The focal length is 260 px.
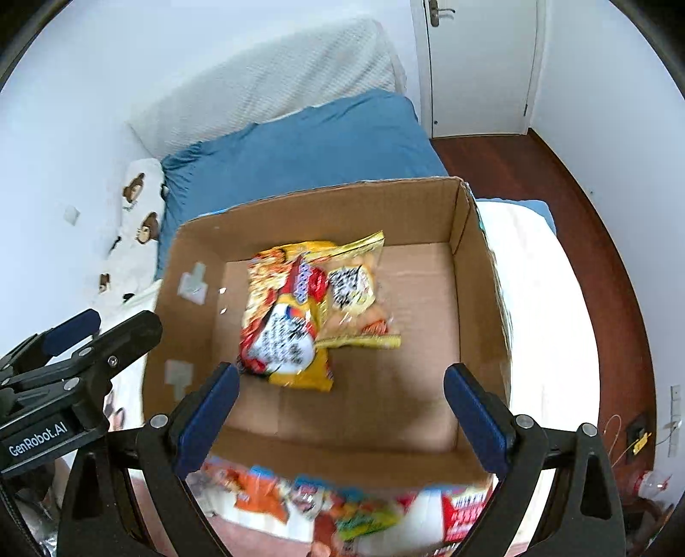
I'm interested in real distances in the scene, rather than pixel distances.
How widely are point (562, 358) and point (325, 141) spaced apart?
30.62 inches

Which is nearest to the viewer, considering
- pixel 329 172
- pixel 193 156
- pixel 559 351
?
pixel 559 351

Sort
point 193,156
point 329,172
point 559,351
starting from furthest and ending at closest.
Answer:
point 193,156 > point 329,172 > point 559,351

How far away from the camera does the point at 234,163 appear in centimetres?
78.4

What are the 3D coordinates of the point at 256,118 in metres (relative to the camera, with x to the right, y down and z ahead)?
(-0.406, -0.710, 0.861)

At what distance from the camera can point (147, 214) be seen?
0.71 m

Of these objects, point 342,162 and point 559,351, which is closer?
point 559,351

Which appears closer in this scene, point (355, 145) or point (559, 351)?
point (559, 351)

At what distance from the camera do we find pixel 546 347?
231mm

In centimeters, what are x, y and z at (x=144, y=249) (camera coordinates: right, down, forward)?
(-71.1, -14.1, 67.7)

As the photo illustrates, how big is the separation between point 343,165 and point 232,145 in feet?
1.82

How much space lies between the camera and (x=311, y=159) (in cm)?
68.2

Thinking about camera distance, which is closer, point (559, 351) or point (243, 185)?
point (559, 351)

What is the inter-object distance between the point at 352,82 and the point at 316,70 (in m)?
0.15

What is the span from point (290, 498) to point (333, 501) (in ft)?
0.17

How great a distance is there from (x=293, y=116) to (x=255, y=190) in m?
0.39

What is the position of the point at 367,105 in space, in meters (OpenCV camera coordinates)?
(0.042, -0.622, 0.727)

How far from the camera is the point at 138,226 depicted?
69.5cm

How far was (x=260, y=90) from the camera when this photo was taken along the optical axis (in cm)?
76.0

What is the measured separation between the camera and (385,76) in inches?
29.02

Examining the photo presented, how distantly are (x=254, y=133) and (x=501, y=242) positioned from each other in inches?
37.61

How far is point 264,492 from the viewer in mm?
230

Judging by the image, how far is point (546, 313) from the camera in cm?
24.4
